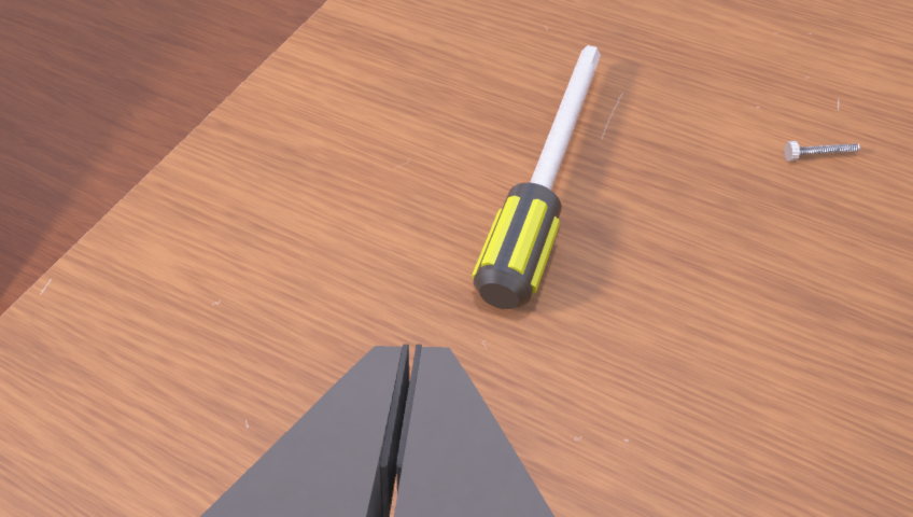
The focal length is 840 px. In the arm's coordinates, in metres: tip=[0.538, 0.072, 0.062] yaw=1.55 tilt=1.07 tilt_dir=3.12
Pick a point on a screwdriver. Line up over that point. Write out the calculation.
Screwdriver: pixel (532, 209)
Going straight down, the gripper lands: below the picture
Error right in the picture ≈ 0.026 m
Error up in the picture ≈ 0.116 m
Picture right, in the arm's axes = (cos(yaw), sin(yaw)) = (cos(1.55), sin(1.55)) = (0.021, 1.000)
Picture up, in the arm's axes = (-sin(yaw), cos(yaw)) = (-1.000, 0.021)
Move = error right × picture right + error up × picture up = 0.026 × (0.021, 1.000) + 0.116 × (-1.000, 0.021) = (-0.115, 0.028) m
Target = tip + move = (0.538, 0.072) + (-0.115, 0.028) = (0.423, 0.100) m
Length of the move = √((-0.115)² + 0.028²) = 0.118 m
Lined up to begin with (within 0.02 m)? 0.118 ≥ 0.02, so no
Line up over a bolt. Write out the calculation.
Bolt: pixel (797, 151)
Going straight down, the gripper lands: below the picture
Error right in the picture ≈ 0.121 m
Error up in the picture ≈ 0.158 m
Picture right, in the arm's axes = (cos(yaw), sin(yaw)) = (cos(1.55), sin(1.55)) = (0.021, 1.000)
Picture up, in the arm's axes = (-sin(yaw), cos(yaw)) = (-1.000, 0.021)
Move = error right × picture right + error up × picture up = 0.121 × (0.021, 1.000) + 0.158 × (-1.000, 0.021) = (-0.155, 0.124) m
Target = tip + move = (0.538, 0.072) + (-0.155, 0.124) = (0.383, 0.196) m
Length of the move = √((-0.155)² + 0.124²) = 0.198 m
Lined up to begin with (within 0.02 m)? 0.198 ≥ 0.02, so no
